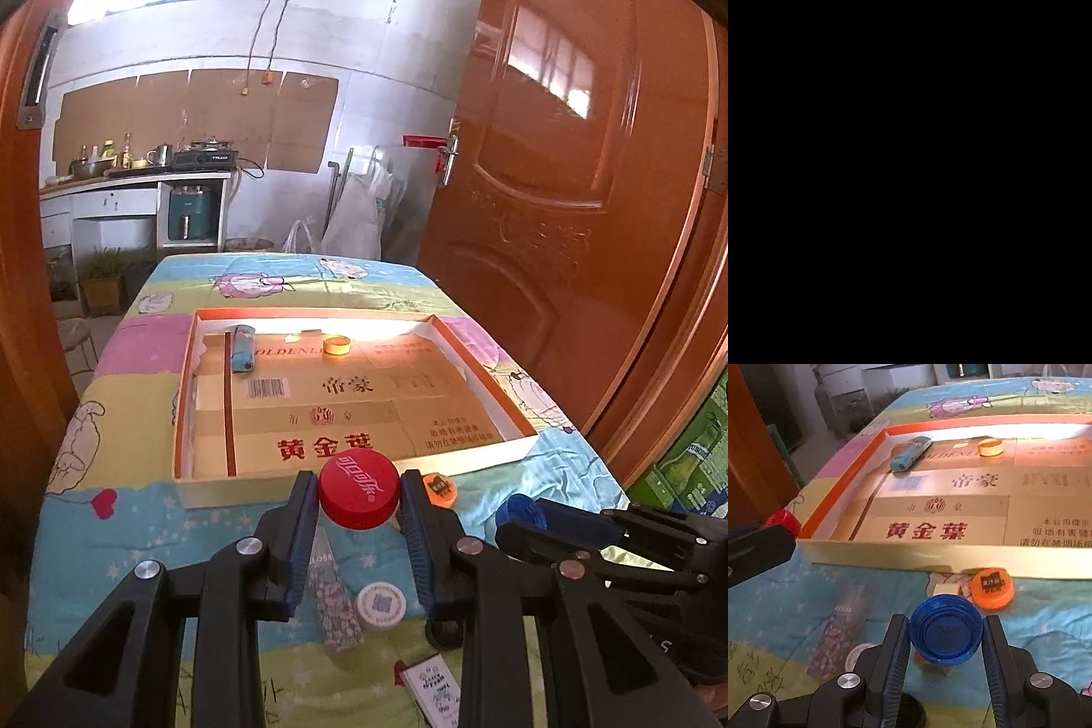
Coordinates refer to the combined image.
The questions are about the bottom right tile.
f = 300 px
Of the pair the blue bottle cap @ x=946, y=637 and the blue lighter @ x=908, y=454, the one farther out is the blue lighter.
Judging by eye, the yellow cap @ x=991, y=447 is 0.332 m from the camera.
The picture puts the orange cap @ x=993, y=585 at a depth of 0.204 m.
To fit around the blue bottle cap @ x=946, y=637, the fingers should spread 0.031 m.
